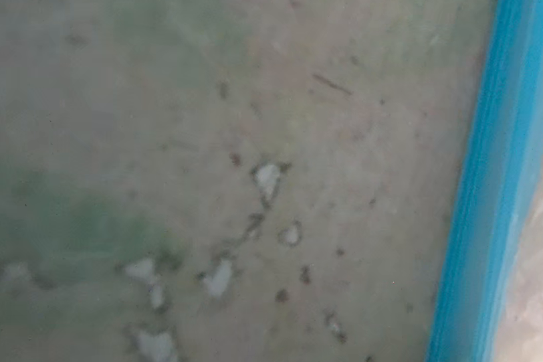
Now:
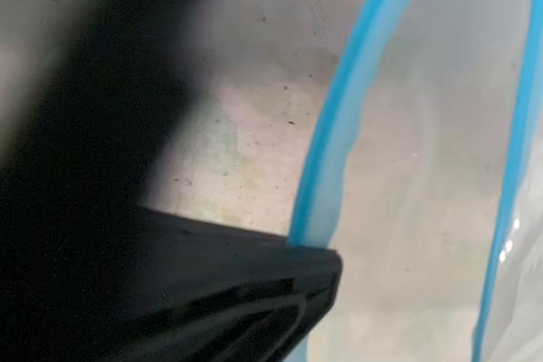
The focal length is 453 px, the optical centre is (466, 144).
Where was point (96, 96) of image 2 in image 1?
out of view
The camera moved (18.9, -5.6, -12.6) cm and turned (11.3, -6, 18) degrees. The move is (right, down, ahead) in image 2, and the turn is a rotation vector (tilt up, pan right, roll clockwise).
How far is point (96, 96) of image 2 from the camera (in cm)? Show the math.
Same point in image 1: out of view, so can't triangulate
Depth ≈ 21.8 cm
